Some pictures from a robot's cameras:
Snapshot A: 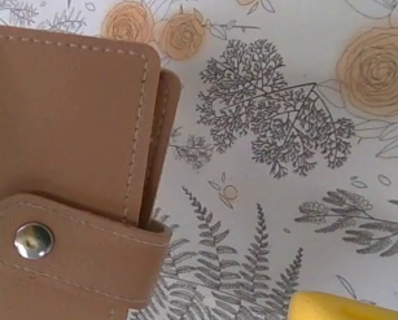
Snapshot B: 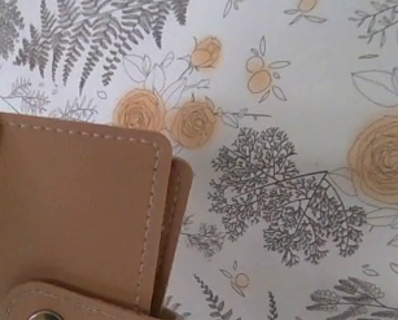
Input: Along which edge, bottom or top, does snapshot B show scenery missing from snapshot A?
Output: top
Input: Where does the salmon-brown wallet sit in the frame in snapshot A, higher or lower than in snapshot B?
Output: higher
